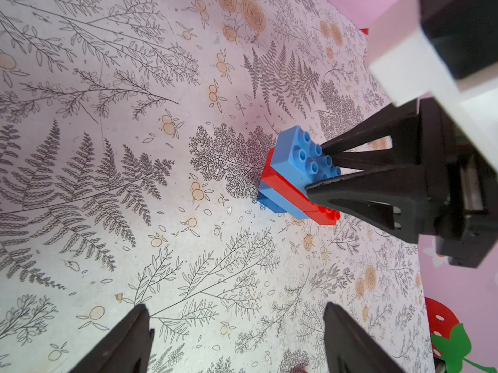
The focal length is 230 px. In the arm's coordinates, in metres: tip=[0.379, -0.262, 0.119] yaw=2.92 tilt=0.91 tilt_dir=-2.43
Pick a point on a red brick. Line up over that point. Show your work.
Red brick: at (289, 189)
Spot straight below the gripper: (157, 277)
Offset right in the picture ≈ 0.084 m
Offset up in the picture ≈ 0.064 m
Picture right, in the arm's axes = (cos(yaw), sin(yaw)) = (cos(2.92), sin(2.92)) = (-0.976, 0.220)
Picture up, in the arm's axes = (-sin(yaw), cos(yaw)) = (-0.220, -0.976)
Move = offset right · picture right + offset up · picture up = 0.084 · (-0.976, 0.220) + 0.064 · (-0.220, -0.976) = (-0.096, -0.044) m
Goal = tip + move = (0.379, -0.262) + (-0.096, -0.044) = (0.283, -0.306) m
Distance to move = √((-0.096)² + (-0.044)²) = 0.106 m
Lined up before the move (within 0.02 m)? 0.106 ≥ 0.02, so no
